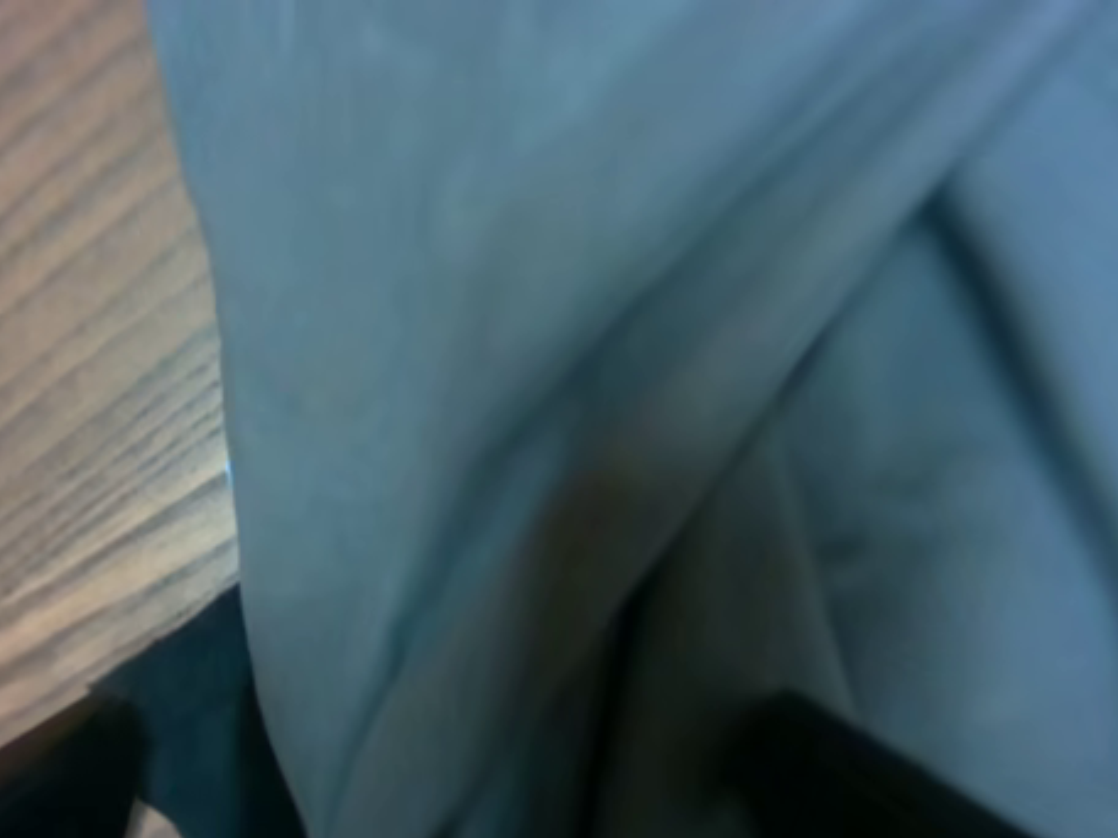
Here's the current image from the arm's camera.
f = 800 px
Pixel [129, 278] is 0.0 centimeters above the table.
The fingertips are 5.9 centimeters off the table.
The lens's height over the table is 15.5 centimeters.
